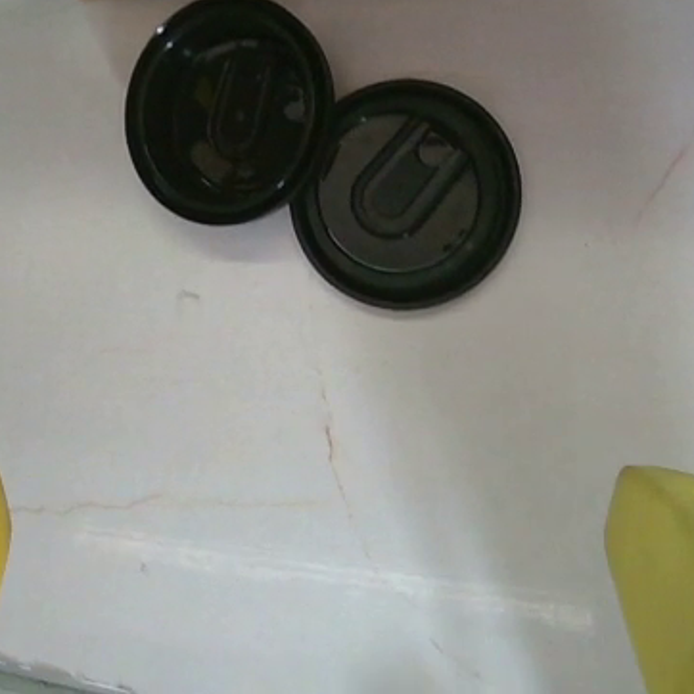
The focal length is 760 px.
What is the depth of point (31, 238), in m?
0.34
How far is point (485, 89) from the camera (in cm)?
29.1
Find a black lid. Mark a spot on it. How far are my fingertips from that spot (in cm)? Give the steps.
Where the fingertips would meet: at (308, 505), depth ≈ 9.4 cm
Black lid: at (405, 221), depth ≈ 28.0 cm
Forward = object depth - fingertip depth = 28.0 - 9.4 = 18.6 cm
Right of the fingertips ≈ 3.9 cm
Down from the fingertips ≈ -3.9 cm
Total distance = √(forward² + right² + down²) = √(18.6² + 3.9² + (-3.9)²) = 19.4 cm
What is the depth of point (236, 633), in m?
0.31
